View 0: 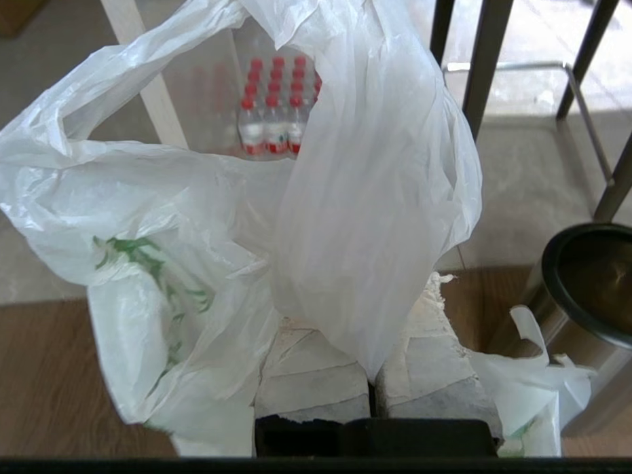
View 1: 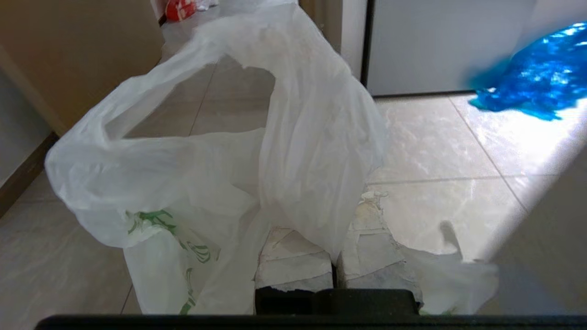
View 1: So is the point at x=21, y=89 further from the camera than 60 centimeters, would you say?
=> yes
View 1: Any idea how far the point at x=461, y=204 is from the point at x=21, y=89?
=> approx. 154.1 centimeters
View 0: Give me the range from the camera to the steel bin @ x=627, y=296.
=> approx. 65.4 centimeters
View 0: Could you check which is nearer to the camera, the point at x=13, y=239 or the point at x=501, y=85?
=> the point at x=13, y=239
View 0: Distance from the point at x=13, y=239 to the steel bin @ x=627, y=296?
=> approx. 134.4 centimeters
